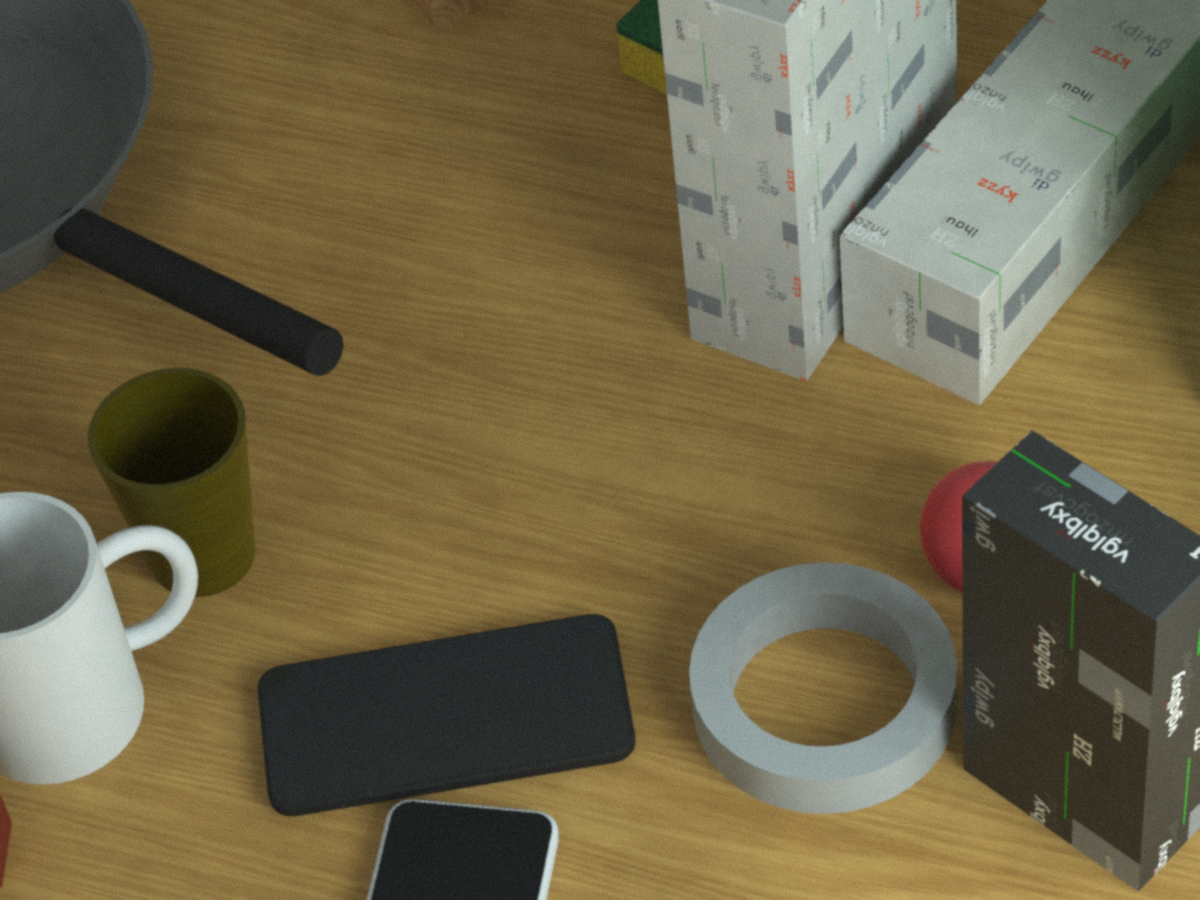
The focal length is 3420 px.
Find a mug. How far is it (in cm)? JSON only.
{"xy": [77, 649], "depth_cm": 135.4}
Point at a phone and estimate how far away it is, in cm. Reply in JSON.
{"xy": [444, 715], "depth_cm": 140.2}
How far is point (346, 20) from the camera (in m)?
1.683
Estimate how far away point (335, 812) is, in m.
1.386
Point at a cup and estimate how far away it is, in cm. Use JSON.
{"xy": [174, 447], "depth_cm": 145.9}
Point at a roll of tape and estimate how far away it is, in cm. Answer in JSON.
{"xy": [826, 767], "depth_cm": 135.1}
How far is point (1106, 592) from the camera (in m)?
1.206
